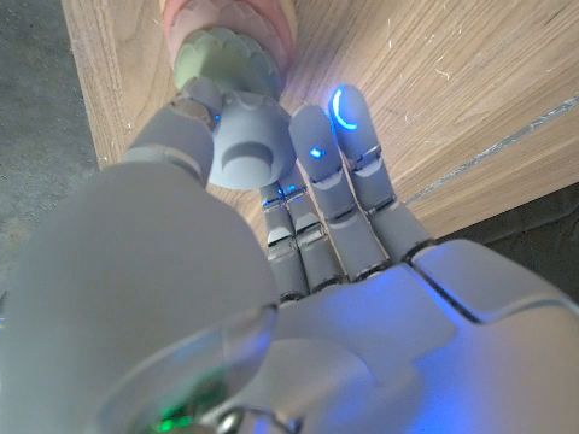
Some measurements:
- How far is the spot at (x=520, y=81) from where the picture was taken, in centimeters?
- About 24.9 cm.
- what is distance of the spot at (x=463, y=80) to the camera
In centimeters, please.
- About 25.1 cm.
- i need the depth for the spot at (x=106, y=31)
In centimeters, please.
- About 22.2 cm.
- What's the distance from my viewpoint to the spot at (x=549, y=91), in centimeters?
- About 25.9 cm.
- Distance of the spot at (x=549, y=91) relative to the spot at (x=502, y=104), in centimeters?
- About 4.5 cm.
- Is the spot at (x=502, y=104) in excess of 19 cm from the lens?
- Yep.
